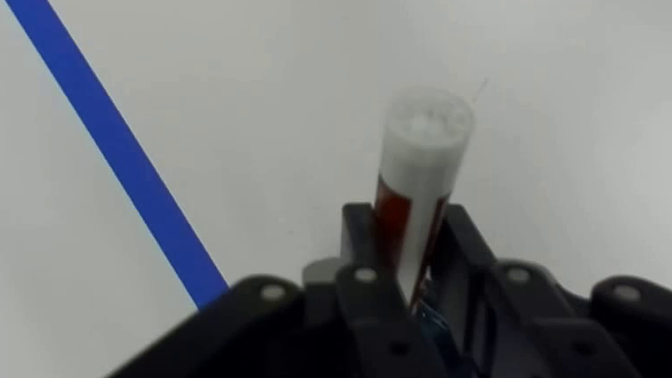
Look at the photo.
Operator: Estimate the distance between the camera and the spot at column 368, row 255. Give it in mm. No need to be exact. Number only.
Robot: 139
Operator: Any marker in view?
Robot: yes
